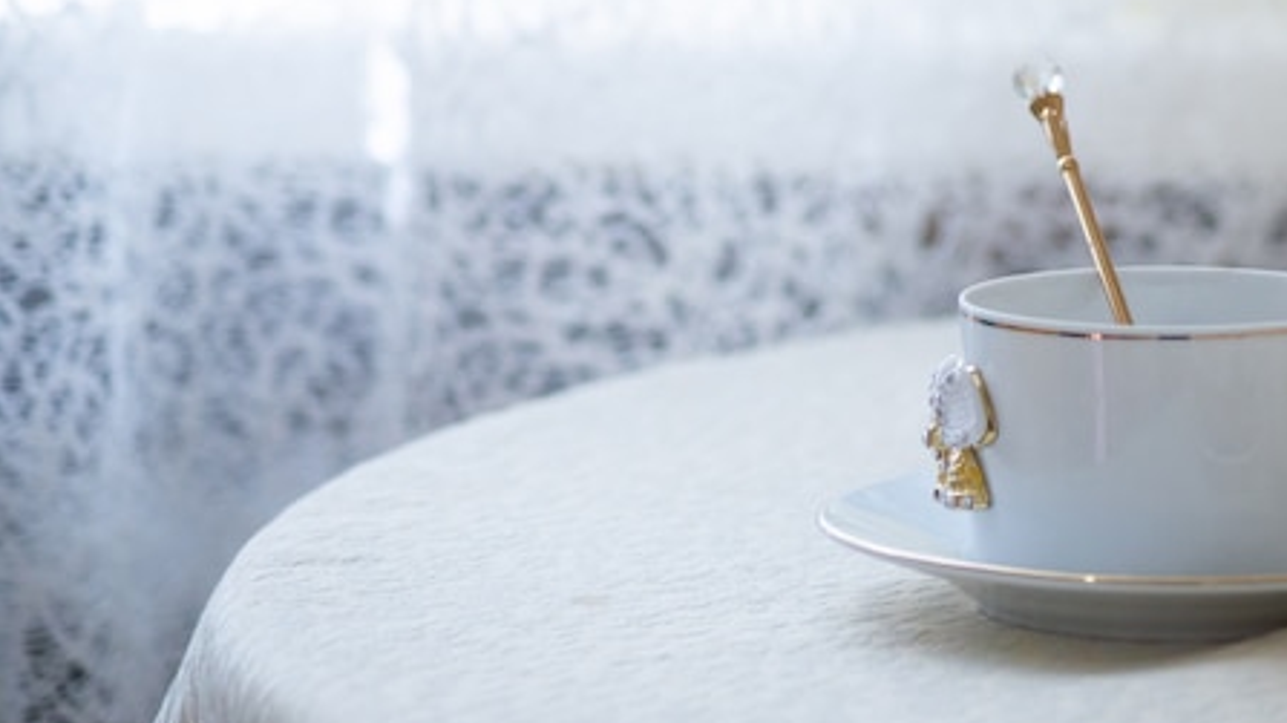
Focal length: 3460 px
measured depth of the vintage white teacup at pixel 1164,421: 0.713 meters
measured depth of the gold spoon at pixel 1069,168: 0.790 meters
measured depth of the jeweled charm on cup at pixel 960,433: 0.738 meters
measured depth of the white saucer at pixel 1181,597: 0.710 meters
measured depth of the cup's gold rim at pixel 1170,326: 0.728 meters
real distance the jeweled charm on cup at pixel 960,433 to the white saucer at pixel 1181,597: 0.062 meters
